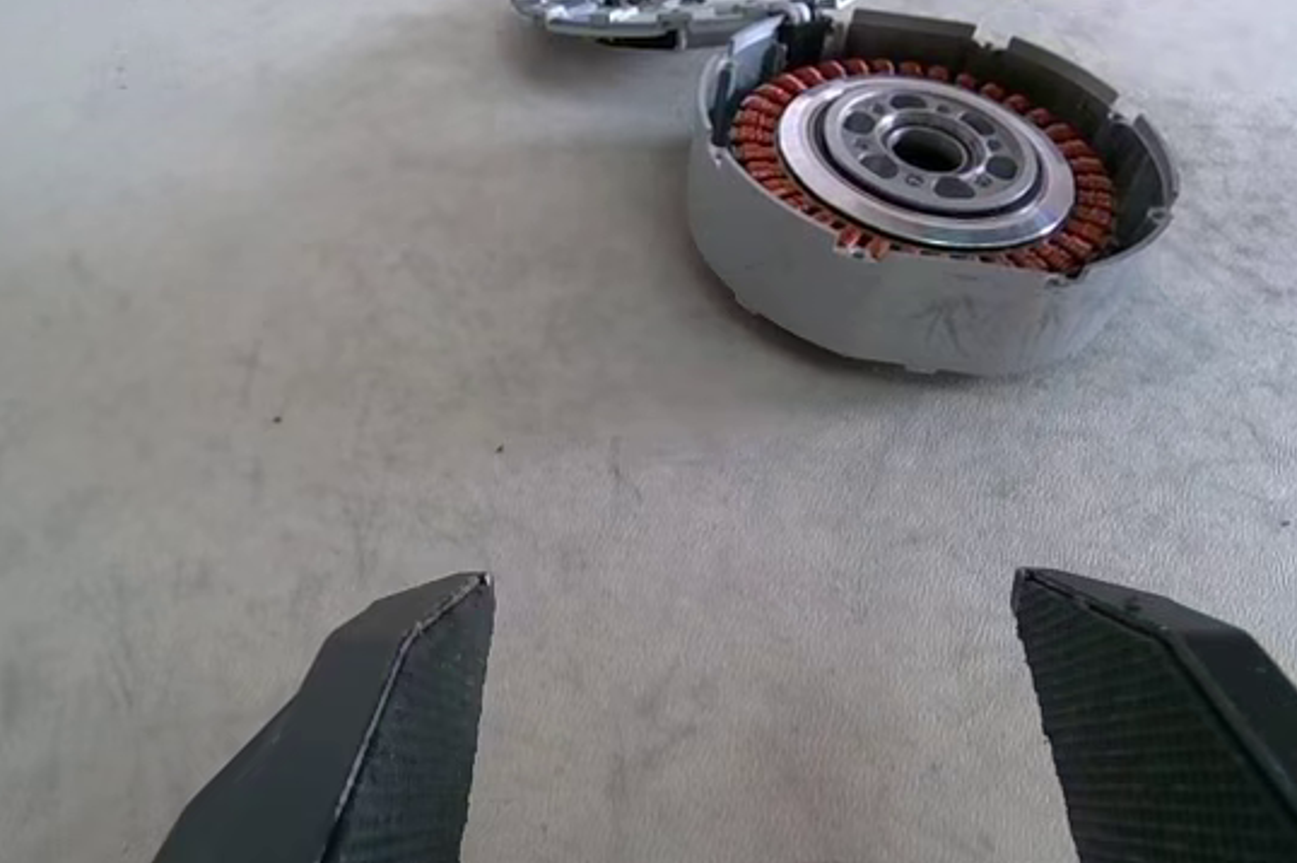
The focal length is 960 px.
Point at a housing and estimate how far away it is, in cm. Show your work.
Location: (914, 309)
Edges: (689, 161), (1162, 228)
Apparent size = √((1162 - 689)² + (228 - 161)²) = 478 px
Physical size ≈ 8.3 cm
Distance = focal length · physical size / apparent size = 960 · 8.3 / 478 = 16.7 cm
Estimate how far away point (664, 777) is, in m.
0.117
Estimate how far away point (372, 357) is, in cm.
15.8
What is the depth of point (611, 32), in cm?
21.0
